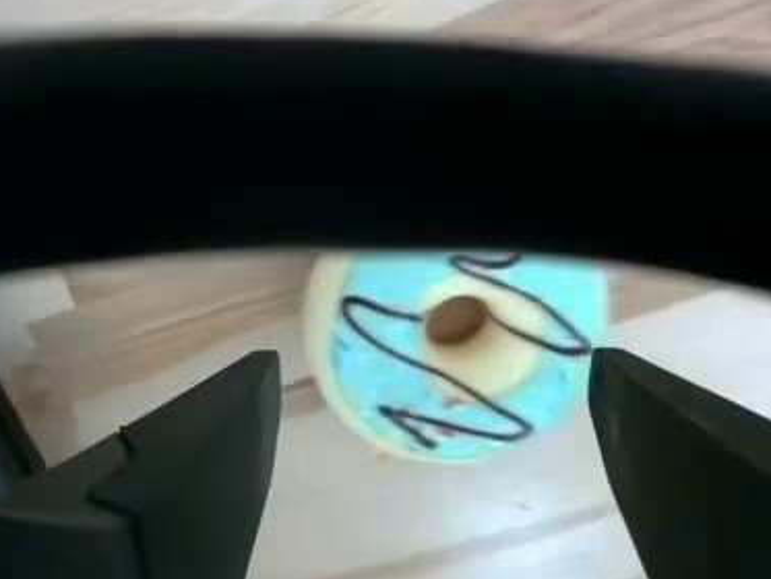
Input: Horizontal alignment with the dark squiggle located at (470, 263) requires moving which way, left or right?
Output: From what I can see, right.
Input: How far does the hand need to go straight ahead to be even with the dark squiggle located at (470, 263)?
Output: About 64 millimetres.
